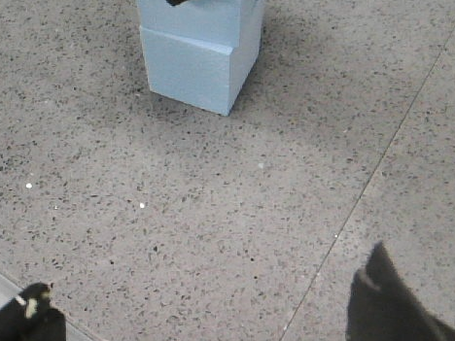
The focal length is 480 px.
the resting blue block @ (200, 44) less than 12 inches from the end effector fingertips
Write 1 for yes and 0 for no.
1
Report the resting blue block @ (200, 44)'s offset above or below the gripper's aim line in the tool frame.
up 1.9 inches
